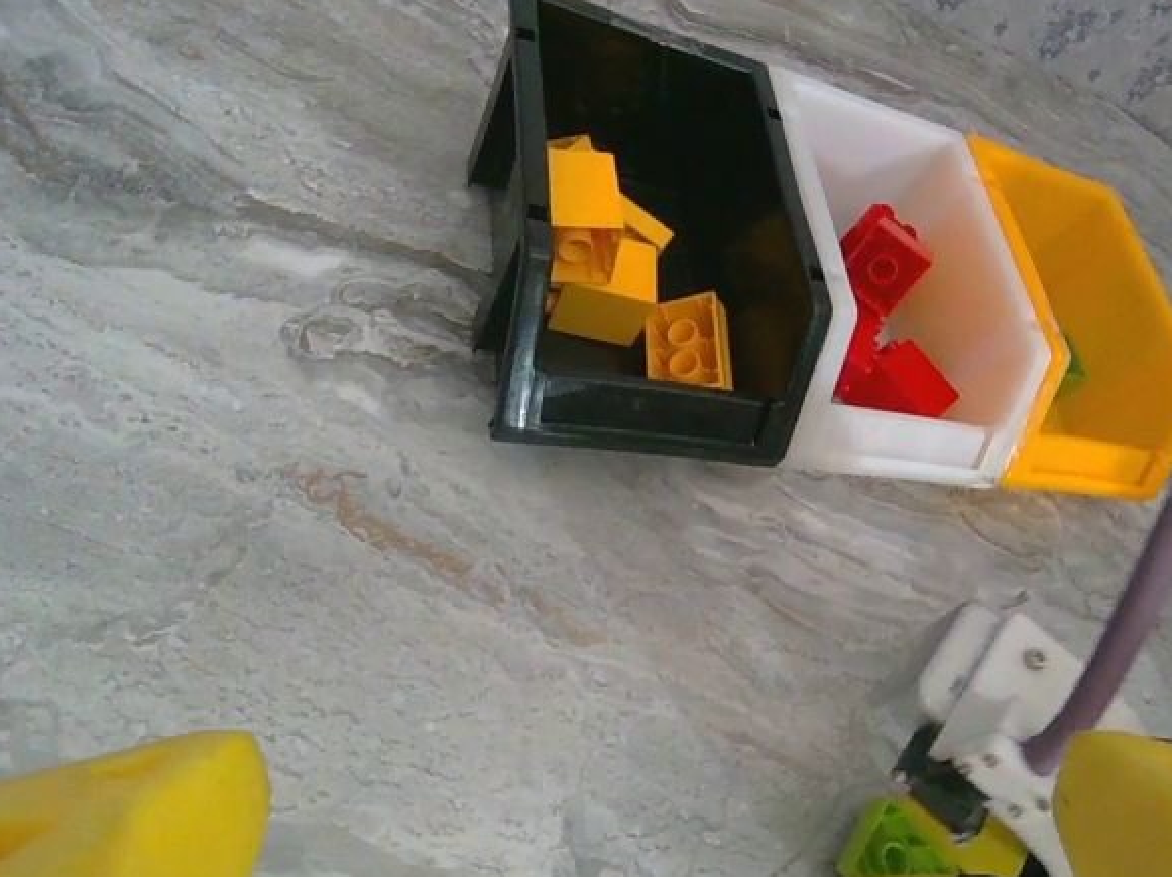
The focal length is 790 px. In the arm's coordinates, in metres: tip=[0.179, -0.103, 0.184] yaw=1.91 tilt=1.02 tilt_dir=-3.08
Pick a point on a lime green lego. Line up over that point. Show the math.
Lime green lego: at (888, 845)
Going straight down, the gripper lands at: (412, 863)
Gap right in the image ≈ 0.161 m
Gap up in the image ≈ 0.010 m
Image right, in the arm's axes = (cos(yaw), sin(yaw)) = (cos(1.91), sin(1.91)) = (-0.333, 0.943)
Image up, in the arm's axes = (-sin(yaw), cos(yaw)) = (-0.943, -0.333)
Move = gap right × image right + gap up × image up = 0.161 × (-0.333, 0.943) + 0.010 × (-0.943, -0.333) = (-0.063, 0.148) m
Goal = tip + move = (0.179, -0.103) + (-0.063, 0.148) = (0.116, 0.045) m
Length of the move = √((-0.063)² + 0.148²) = 0.161 m
Lined up to begin with (within 0.02 m)? 0.161 ≥ 0.02, so no
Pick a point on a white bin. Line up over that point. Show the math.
White bin: at (862, 154)
Going straight down, the gripper lands at: (412, 863)
Gap right in the image ≈ 0.164 m
Gap up in the image ≈ 0.326 m
Image right, in the arm's axes = (cos(yaw), sin(yaw)) = (cos(1.91), sin(1.91)) = (-0.333, 0.943)
Image up, in the arm's axes = (-sin(yaw), cos(yaw)) = (-0.943, -0.333)
Move = gap right × image right + gap up × image up = 0.164 × (-0.333, 0.943) + 0.326 × (-0.943, -0.333) = (-0.362, 0.046) m
Goal = tip + move = (0.179, -0.103) + (-0.362, 0.046) = (-0.183, -0.057) m
Length of the move = √((-0.362)² + 0.046²) = 0.365 m
Lined up to begin with (within 0.02 m)? 0.365 ≥ 0.02, so no
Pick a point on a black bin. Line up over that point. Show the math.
Black bin: at (676, 105)
Going straight down, the gripper lands at: (412, 863)
Gap right in the image ≈ 0.061 m
Gap up in the image ≈ 0.312 m
Image right, in the arm's axes = (cos(yaw), sin(yaw)) = (cos(1.91), sin(1.91)) = (-0.333, 0.943)
Image up, in the arm's axes = (-sin(yaw), cos(yaw)) = (-0.943, -0.333)
Move = gap right × image right + gap up × image up = 0.061 × (-0.333, 0.943) + 0.312 × (-0.943, -0.333) = (-0.315, -0.046) m
Goal = tip + move = (0.179, -0.103) + (-0.315, -0.046) = (-0.136, -0.149) m
Length of the move = √((-0.315)² + (-0.046)²) = 0.318 m
Lined up to begin with (within 0.02 m)? 0.318 ≥ 0.02, so no
